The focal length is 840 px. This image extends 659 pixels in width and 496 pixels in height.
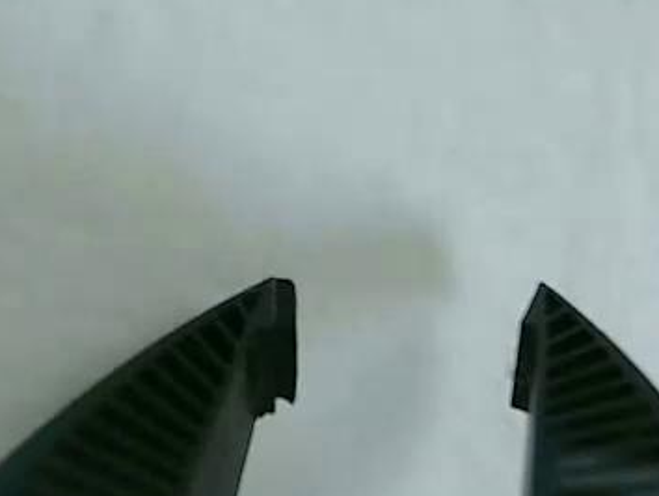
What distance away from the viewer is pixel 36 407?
138mm

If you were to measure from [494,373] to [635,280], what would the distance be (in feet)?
0.10

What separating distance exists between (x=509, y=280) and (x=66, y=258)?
7.5cm

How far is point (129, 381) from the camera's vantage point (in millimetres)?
103

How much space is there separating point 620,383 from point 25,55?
0.10 meters

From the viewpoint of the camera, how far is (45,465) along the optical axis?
90 mm

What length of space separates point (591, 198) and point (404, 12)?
0.152 feet

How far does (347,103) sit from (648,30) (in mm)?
56

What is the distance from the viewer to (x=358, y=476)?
14.5cm

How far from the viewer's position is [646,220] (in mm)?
149

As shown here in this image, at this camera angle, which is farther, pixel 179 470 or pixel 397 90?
pixel 397 90

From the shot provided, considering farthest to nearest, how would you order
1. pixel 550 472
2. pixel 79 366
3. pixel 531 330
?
pixel 79 366
pixel 531 330
pixel 550 472

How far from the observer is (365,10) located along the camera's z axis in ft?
0.46

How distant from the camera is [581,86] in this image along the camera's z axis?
14.6 centimetres

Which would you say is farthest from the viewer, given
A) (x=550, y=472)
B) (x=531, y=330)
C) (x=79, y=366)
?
(x=79, y=366)

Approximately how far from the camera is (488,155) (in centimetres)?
14.5

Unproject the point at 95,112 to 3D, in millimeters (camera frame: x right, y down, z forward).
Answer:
(-38, -22, 136)

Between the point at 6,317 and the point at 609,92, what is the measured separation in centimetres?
10.9

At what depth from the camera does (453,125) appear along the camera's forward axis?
0.471 ft

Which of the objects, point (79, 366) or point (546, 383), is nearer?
point (546, 383)

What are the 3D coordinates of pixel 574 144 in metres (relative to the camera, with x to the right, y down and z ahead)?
(0.043, -0.018, 0.146)

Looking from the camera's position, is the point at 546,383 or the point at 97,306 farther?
the point at 97,306

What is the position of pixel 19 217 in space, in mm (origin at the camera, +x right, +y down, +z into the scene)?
(-50, -5, 136)
